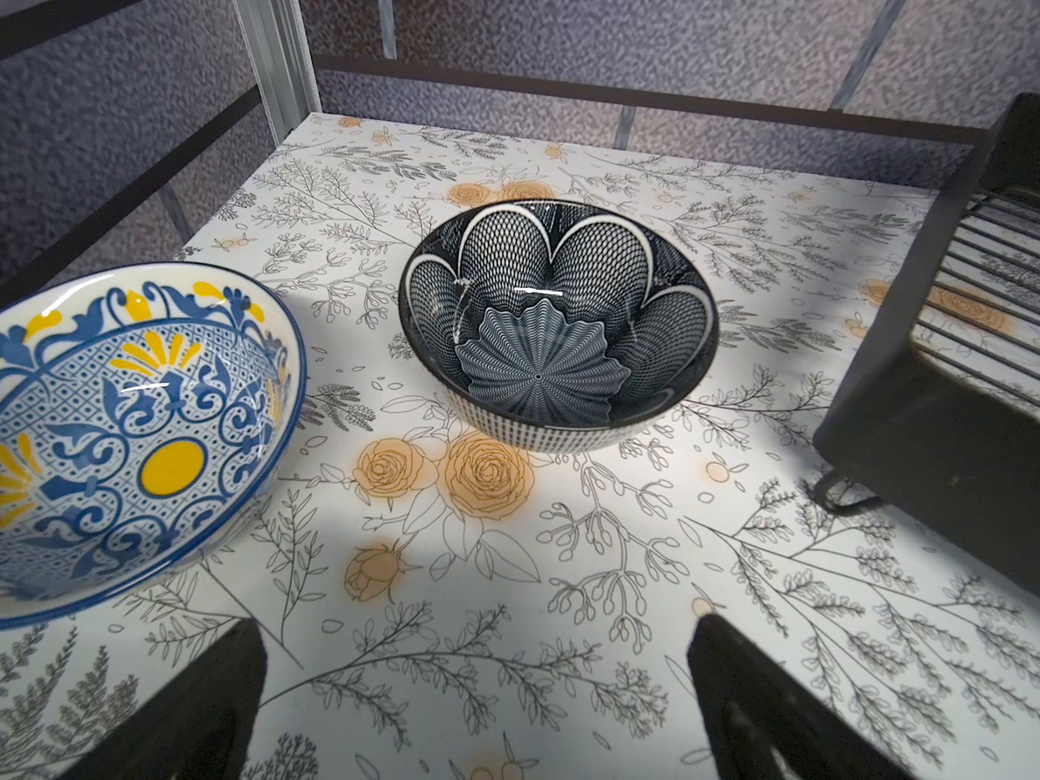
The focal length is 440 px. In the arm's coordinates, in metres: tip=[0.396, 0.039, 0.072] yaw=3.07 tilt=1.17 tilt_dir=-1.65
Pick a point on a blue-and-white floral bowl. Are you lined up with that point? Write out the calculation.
Blue-and-white floral bowl: pixel (70, 456)
Going straight down, the gripper lands at: (470, 682)
Gap right in the picture ~ -0.149 m
Gap up in the picture ~ 0.065 m
Picture right, in the arm's axes = (cos(yaw), sin(yaw)) = (cos(3.07), sin(3.07)) = (-0.997, 0.072)
Picture up, in the arm's axes = (-sin(yaw), cos(yaw)) = (-0.072, -0.997)
Move = gap right * picture right + gap up * picture up = -0.149 * (-0.997, 0.072) + 0.065 * (-0.072, -0.997) = (0.144, -0.076) m
Target = tip + move = (0.396, 0.039) + (0.144, -0.076) = (0.540, -0.037) m
Distance to move = sqrt(0.144**2 + (-0.076)**2) = 0.163 m
Lined up (within 0.02 m)? 0.163 >= 0.02, so no
